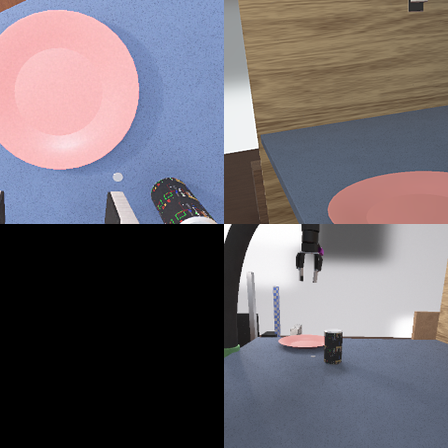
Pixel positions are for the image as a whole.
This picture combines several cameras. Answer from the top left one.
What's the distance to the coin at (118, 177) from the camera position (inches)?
18.9 inches

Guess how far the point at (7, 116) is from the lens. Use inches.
16.4 inches

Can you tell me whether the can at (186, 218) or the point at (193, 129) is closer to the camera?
The can at (186, 218)

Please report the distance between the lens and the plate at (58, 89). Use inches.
16.8 inches

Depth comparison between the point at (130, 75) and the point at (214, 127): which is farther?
The point at (214, 127)

